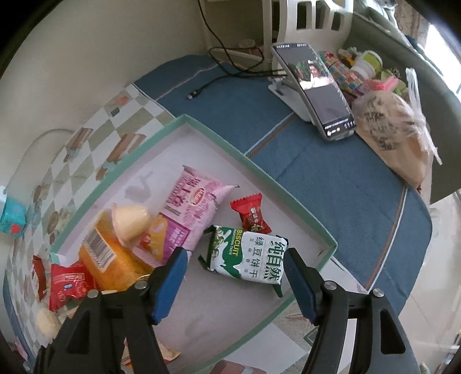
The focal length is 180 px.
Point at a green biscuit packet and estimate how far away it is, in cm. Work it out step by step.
Position in the image: (247, 255)
Endpoints: (239, 279), (251, 231)
Span in pixels = sqrt((251 - 239)^2 + (279 - 231)^2) = 49 px
Physical span: about 4.0 cm
Distance = focal length * physical span / span in pixels = 180 * 4.0 / 49 = 14.7 cm
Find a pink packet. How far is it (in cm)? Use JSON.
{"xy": [193, 204], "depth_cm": 14.7}
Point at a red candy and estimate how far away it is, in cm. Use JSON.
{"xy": [252, 214], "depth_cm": 15.6}
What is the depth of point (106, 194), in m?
0.193
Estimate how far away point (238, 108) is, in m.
0.242
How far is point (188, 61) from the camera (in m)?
0.333
